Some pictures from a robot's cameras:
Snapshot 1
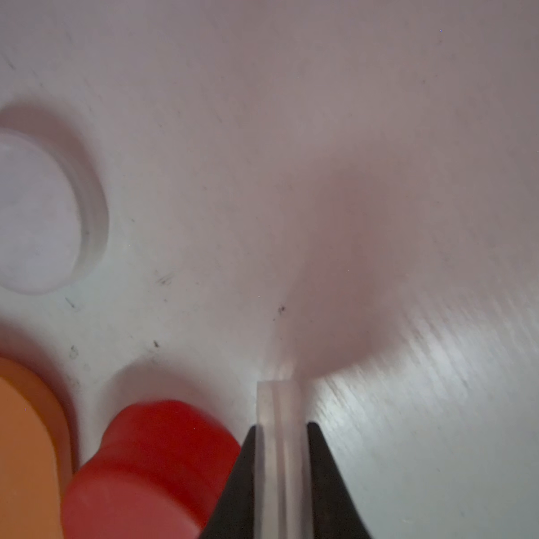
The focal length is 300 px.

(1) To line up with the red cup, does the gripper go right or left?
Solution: Left.
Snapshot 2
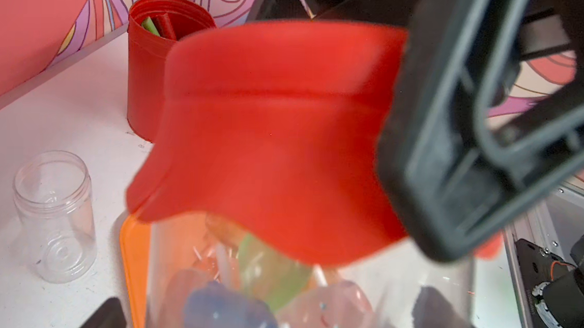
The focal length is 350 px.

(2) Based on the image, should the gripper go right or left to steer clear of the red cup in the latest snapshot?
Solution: Right.
